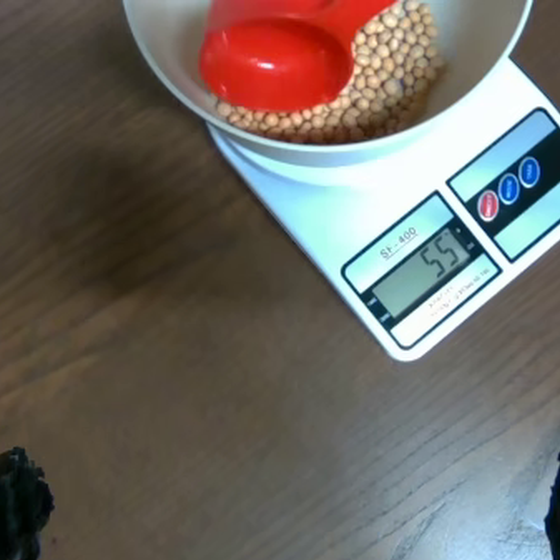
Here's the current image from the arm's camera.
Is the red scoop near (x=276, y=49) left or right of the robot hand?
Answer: left
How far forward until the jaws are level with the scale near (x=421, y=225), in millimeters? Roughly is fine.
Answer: 203 millimetres
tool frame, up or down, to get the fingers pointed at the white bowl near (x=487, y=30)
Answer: up
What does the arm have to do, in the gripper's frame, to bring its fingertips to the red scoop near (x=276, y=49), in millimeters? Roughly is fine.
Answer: 11 millimetres to the left, 67 millimetres up, 184 millimetres forward
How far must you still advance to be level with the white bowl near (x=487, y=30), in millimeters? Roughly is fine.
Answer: 192 millimetres
